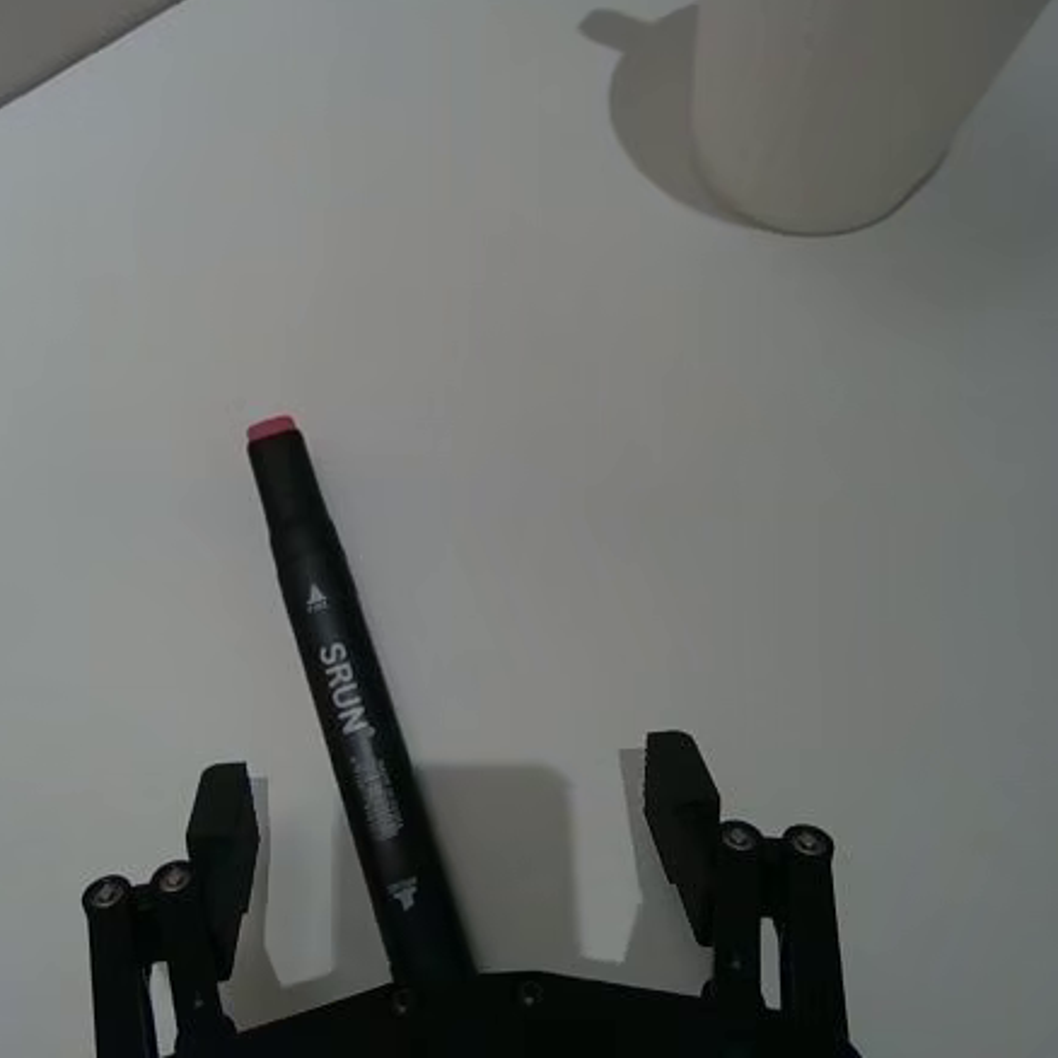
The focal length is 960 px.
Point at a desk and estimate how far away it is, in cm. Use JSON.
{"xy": [1, 621], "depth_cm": 21.1}
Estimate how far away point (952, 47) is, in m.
0.188
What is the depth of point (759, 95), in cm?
21.8
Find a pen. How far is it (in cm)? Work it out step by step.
Position in the image: (336, 672)
Opposite edges: (318, 713), (387, 693)
Size in pixels = sqrt((387 - 318)**2 + (713 - 693)**2) = 72 px
Real size ~ 1.4 cm
Depth = focal length * real size / size in pixels = 960 * 1.4 / 72 = 18.7 cm
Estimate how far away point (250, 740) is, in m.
0.197
